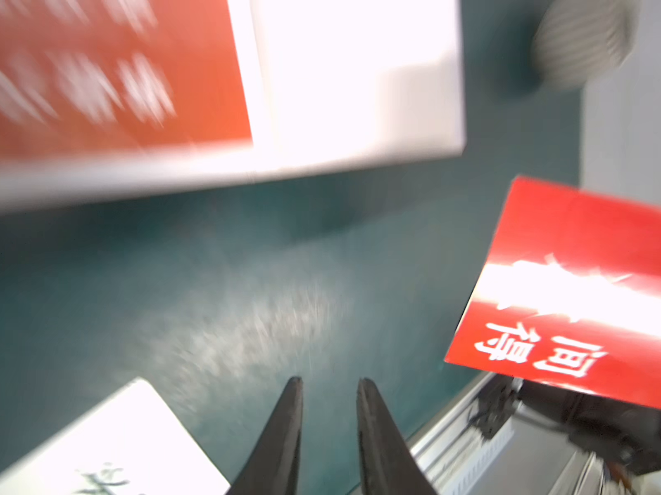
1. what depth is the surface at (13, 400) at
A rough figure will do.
13 cm
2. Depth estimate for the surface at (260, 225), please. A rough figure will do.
18 cm
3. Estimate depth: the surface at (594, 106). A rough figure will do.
46 cm
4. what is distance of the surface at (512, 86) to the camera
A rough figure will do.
33 cm
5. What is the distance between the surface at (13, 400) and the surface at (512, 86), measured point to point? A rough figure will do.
49 cm
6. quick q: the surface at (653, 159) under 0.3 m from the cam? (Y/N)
N
